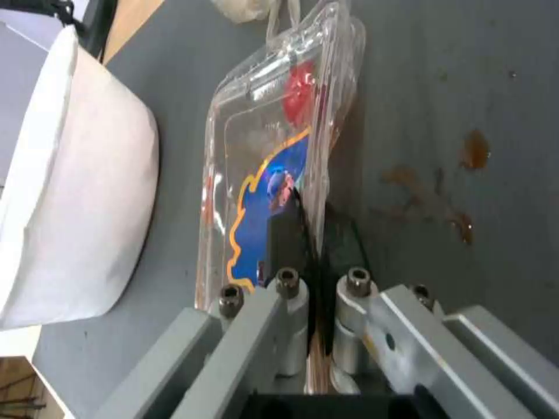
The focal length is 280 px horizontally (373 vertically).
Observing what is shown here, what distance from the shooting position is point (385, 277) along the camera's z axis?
124mm

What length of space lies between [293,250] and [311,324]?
21 mm

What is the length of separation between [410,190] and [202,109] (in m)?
0.18

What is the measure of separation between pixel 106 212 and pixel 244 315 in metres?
0.20

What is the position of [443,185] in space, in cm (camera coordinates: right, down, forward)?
(6.8, -0.8, 11.6)

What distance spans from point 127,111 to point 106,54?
0.36 metres

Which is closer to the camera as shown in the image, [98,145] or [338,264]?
[338,264]

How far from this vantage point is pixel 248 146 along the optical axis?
0.547 feet

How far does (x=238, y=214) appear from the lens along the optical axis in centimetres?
16.2

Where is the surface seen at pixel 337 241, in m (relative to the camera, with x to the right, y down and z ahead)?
(0.022, 0.009, 0.110)

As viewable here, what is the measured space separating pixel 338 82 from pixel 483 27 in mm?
61

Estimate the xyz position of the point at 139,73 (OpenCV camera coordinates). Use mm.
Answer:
(-184, -134, 367)

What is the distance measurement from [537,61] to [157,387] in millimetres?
148

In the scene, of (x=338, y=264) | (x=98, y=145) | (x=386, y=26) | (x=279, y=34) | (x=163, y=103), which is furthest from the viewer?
(x=163, y=103)

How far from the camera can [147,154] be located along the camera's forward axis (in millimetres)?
271

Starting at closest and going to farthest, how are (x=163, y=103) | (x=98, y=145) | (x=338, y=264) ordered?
1. (x=338, y=264)
2. (x=98, y=145)
3. (x=163, y=103)

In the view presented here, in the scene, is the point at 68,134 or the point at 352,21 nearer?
the point at 352,21

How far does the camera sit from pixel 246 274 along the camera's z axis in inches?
5.87

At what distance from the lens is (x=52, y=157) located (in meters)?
0.20

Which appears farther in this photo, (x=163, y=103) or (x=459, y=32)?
(x=163, y=103)

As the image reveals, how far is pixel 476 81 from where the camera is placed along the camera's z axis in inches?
4.56

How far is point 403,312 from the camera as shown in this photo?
2.86 inches

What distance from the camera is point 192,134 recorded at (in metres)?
0.25
